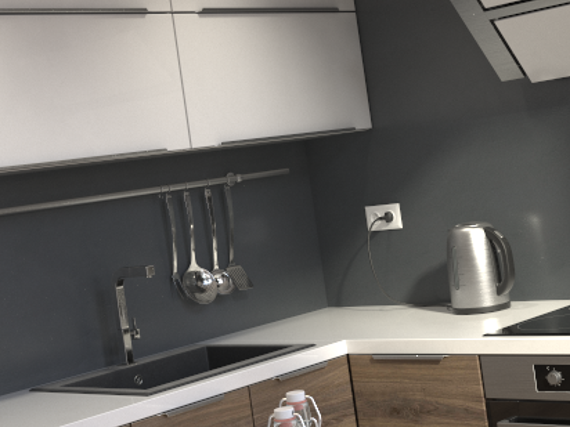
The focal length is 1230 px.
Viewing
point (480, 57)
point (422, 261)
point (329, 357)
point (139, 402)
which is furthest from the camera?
point (422, 261)

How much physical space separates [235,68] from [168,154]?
13.1 inches

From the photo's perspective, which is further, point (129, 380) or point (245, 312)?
point (245, 312)

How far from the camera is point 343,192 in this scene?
13.9ft

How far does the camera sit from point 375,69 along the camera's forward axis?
161 inches

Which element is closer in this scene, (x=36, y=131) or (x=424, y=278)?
(x=36, y=131)

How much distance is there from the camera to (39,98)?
3.16m

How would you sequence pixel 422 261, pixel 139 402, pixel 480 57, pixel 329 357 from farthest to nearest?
pixel 422 261 > pixel 480 57 > pixel 329 357 > pixel 139 402

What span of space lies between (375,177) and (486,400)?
1.12 metres

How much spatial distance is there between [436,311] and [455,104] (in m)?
0.66

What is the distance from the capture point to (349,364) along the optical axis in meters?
3.55

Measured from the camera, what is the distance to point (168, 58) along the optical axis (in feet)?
11.4

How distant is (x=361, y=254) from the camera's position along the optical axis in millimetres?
4227

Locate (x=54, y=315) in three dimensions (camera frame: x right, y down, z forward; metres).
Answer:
(-0.66, 0.29, 3.53)

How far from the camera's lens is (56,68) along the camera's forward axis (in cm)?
321

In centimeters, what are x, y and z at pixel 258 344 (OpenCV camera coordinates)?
(-8, 39, 362)

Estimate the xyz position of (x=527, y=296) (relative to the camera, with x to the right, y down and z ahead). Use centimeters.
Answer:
(75, 25, 379)

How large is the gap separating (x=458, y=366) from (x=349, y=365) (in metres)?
0.40

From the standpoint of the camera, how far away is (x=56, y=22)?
10.6ft

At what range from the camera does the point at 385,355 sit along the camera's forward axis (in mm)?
3407

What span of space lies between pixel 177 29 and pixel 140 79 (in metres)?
0.22

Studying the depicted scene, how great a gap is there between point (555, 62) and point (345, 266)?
115cm
